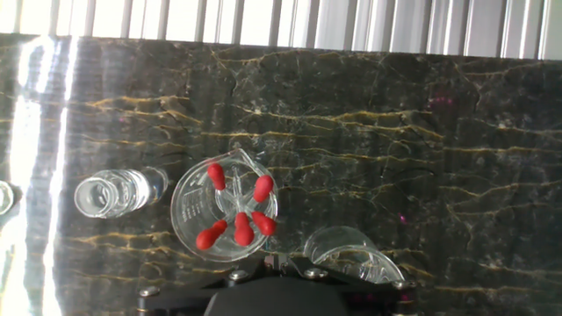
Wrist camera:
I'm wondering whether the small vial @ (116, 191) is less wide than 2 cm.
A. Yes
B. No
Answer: B. No
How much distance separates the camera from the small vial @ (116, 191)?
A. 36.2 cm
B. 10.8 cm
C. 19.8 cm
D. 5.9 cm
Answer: A. 36.2 cm
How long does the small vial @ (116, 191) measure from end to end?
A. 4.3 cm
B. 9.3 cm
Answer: B. 9.3 cm
